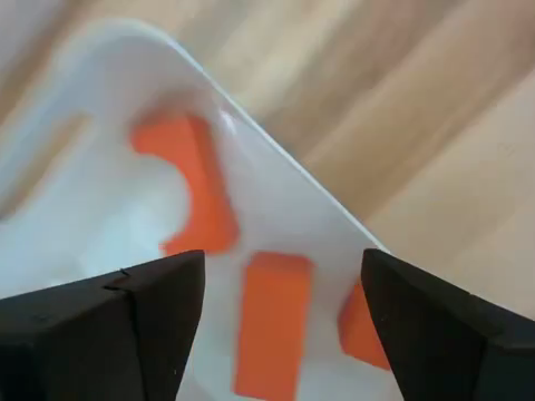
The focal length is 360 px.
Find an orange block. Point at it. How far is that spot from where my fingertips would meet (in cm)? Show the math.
Where the fingertips would meet: at (284, 267), depth ~ 11.0 cm
Orange block: at (278, 273), depth ~ 16.2 cm
Forward = object depth - fingertip depth = 16.2 - 11.0 = 5.2 cm
Right of the fingertips ~ 0.2 cm
Down from the fingertips ~ 1.2 cm
Distance = sqrt(forward**2 + right**2 + down**2) = sqrt(5.2**2 + 0.2**2 + 1.2**2) = 5.3 cm
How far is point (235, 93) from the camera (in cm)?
18.4
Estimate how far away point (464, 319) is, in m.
0.063
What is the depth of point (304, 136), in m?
0.183
